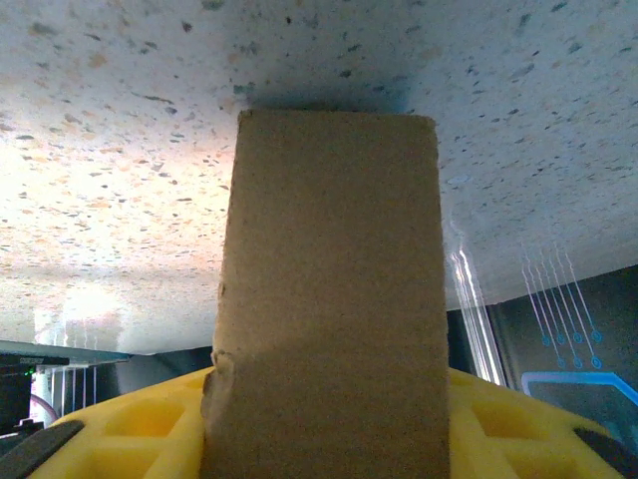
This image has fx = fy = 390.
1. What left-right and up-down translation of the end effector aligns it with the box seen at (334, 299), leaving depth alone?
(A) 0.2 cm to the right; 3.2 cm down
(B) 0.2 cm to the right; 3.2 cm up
B
